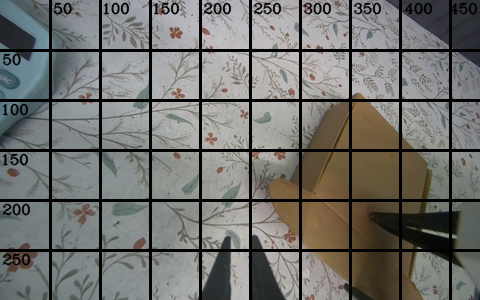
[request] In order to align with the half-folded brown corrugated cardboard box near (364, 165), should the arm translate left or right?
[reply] right
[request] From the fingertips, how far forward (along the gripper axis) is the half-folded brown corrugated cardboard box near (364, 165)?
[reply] approximately 10.1 centimetres
